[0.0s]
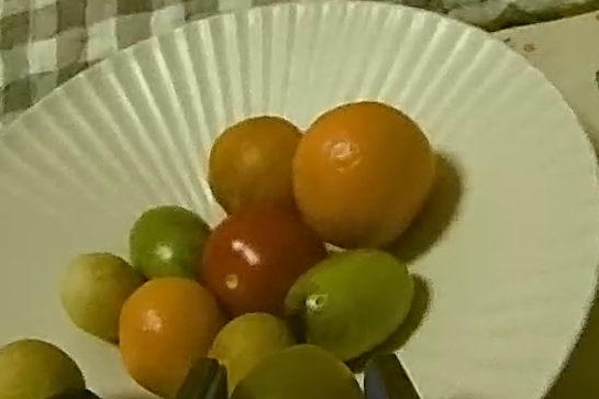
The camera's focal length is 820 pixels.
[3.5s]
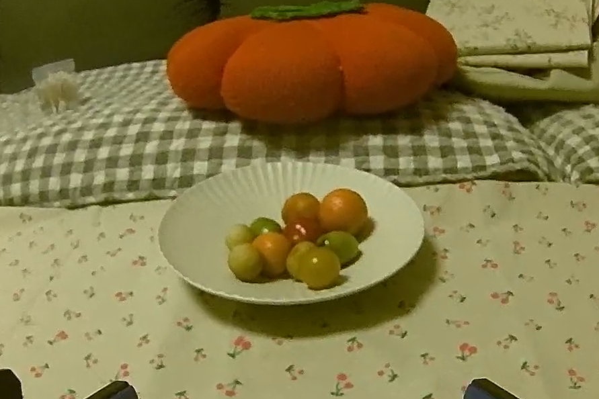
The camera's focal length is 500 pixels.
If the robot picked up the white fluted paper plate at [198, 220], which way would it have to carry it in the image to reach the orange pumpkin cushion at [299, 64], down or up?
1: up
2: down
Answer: 1
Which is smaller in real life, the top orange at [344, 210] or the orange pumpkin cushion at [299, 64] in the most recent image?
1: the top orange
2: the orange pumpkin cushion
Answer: 1
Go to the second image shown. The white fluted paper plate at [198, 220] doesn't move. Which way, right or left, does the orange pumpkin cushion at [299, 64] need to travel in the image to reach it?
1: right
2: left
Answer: 2
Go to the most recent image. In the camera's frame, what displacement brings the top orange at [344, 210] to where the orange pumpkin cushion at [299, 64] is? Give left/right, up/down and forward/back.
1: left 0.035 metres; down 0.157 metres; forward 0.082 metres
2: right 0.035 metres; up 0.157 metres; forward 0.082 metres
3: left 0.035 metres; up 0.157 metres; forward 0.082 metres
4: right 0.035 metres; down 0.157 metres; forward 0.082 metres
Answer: 3
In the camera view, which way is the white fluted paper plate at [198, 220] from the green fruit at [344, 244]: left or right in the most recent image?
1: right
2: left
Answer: 2
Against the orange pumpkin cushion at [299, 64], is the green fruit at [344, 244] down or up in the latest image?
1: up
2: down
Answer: 2
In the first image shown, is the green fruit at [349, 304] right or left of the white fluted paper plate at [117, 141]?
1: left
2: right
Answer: 2
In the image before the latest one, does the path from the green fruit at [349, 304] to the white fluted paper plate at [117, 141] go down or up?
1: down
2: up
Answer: 2
